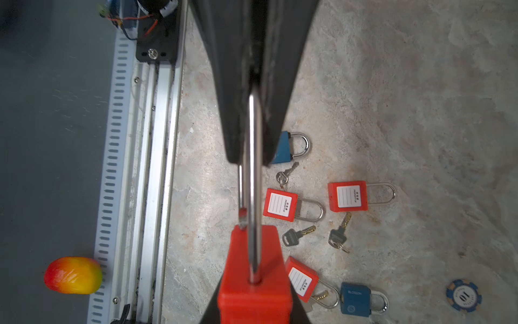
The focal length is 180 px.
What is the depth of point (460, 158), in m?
0.254
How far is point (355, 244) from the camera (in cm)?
26.8
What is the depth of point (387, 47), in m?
0.270
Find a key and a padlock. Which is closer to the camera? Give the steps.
Key: pixel (290, 238), depth ≈ 27.8 cm
Padlock: pixel (348, 193), depth ≈ 25.2 cm
Comparison: 25.2 < 27.8
Closer: padlock
